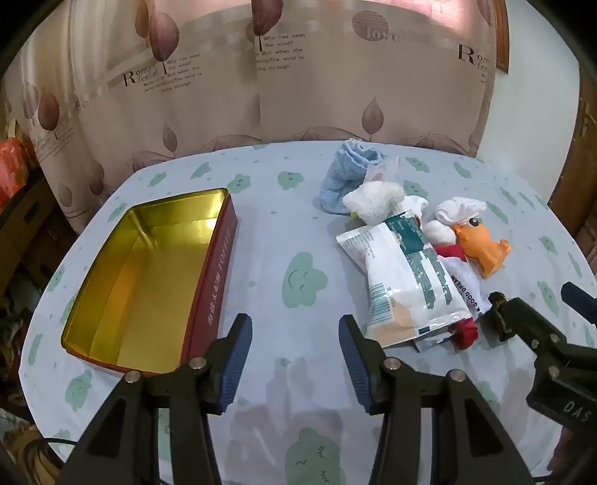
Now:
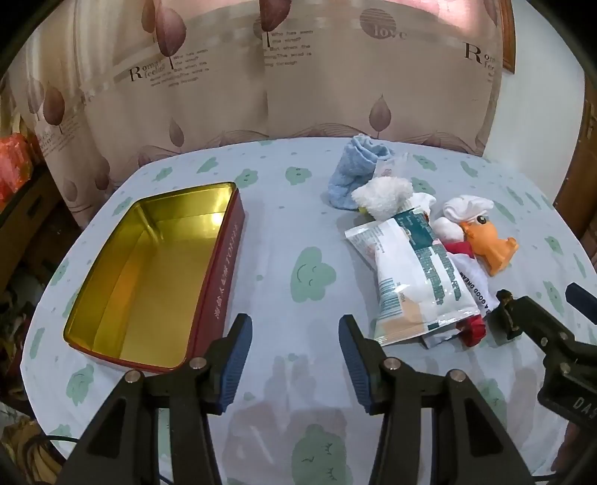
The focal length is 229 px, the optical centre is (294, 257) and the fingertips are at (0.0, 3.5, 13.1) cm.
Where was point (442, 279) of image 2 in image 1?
[433, 284]
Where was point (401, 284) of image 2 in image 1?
[392, 289]
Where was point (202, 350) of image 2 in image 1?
[199, 353]
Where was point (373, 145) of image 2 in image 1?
[364, 149]
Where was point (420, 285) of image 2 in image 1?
[410, 289]
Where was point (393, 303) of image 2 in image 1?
[383, 308]
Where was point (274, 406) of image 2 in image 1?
[270, 409]
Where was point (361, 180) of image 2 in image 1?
[353, 185]
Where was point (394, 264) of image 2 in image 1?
[385, 269]
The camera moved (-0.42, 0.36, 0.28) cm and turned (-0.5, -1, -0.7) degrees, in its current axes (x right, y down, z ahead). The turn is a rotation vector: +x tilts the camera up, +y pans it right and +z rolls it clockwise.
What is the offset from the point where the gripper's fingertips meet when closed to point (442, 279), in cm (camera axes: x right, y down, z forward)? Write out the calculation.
Same point in image 1: (433, 284)
Lens distortion: too large to triangulate
Depth by eye ≈ 16.0 cm
Right of the camera ≈ 12.3 cm
Down from the camera ≈ 1.8 cm
Offset = (right, down, depth) - fingertips = (12.3, 1.8, 16.0) - (0.0, 3.5, 13.1) = (12.3, -1.7, 2.9) cm
Between the fingers? no
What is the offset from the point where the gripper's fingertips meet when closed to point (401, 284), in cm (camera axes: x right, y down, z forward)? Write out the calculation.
Same point in image 1: (392, 289)
Lens distortion: small
With the camera's turn undone = (392, 289) rotated by (0.5, 1, 0.7) degrees = (396, 288)
Disparity in x = 396 - 401 = -5 px, too small to triangulate
Depth by eye ≈ 17.1 cm
Right of the camera ≈ 8.7 cm
Down from the camera ≈ 2.2 cm
Offset = (right, down, depth) - fingertips = (8.7, 2.2, 17.1) - (0.0, 3.5, 13.1) = (8.7, -1.3, 4.0) cm
Between the fingers? no
